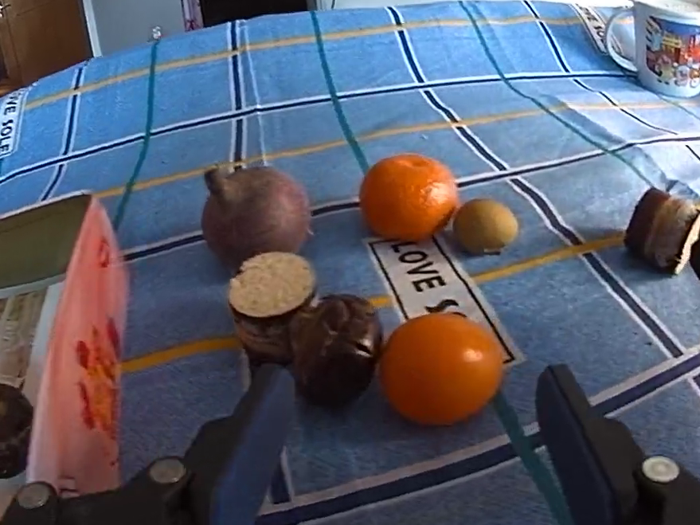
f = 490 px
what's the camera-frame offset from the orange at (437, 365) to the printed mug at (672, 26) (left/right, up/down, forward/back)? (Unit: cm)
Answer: 23.8 centimetres to the right, 24.6 centimetres up, 23.8 centimetres forward
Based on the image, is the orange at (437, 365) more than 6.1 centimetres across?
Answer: no
